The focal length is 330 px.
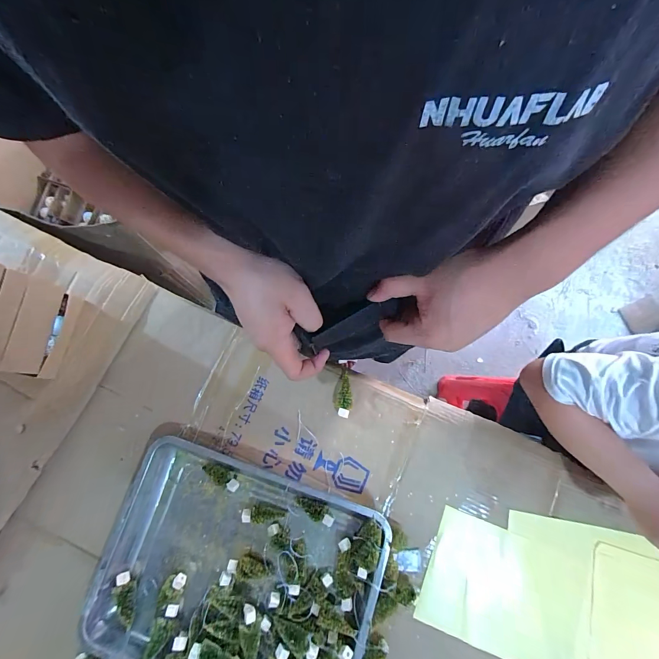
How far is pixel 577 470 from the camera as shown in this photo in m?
0.623

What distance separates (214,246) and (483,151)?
0.231m

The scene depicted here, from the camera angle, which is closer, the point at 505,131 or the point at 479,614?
the point at 505,131

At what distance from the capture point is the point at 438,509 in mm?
598

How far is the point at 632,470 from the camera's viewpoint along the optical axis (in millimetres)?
487

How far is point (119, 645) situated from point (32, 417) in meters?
0.413

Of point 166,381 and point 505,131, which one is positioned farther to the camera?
point 166,381

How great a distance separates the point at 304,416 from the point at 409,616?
0.370 meters

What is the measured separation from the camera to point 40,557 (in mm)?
575

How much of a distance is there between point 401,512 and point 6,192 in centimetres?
138.0

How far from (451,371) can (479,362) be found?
12.3 cm

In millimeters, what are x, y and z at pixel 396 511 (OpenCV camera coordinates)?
(120, 325, 594)

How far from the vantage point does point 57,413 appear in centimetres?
62.2

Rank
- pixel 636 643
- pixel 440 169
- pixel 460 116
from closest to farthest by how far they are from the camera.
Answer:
1. pixel 460 116
2. pixel 440 169
3. pixel 636 643

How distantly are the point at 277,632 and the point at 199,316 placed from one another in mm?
558

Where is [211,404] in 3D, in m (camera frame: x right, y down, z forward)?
(-0.229, 0.146, 0.644)

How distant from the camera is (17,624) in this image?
0.572 m

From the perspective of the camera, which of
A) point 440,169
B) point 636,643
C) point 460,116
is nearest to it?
point 460,116

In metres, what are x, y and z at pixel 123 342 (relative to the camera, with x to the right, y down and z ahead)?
(-0.411, 0.026, 0.660)

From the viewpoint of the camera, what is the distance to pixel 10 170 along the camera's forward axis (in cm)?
101.9

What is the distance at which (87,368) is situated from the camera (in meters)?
0.640

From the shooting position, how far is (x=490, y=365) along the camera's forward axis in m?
1.368

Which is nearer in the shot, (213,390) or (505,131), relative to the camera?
(505,131)
